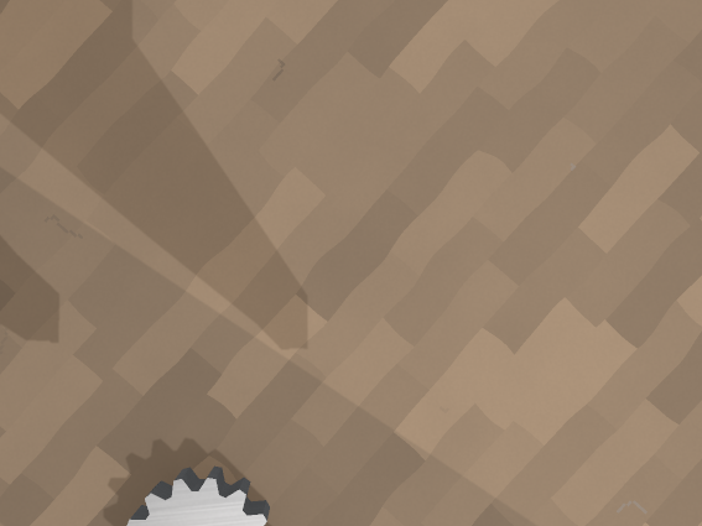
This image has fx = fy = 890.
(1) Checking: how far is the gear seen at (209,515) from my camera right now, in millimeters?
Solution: ~211 millimeters
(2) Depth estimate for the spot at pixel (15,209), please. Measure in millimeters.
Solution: ~226 millimeters
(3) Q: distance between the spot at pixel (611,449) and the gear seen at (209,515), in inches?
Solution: ~4.1 inches
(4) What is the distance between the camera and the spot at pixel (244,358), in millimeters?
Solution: ~228 millimeters
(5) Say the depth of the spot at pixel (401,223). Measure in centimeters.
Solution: ~23.0 centimeters
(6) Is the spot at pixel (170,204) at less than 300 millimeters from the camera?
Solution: Yes
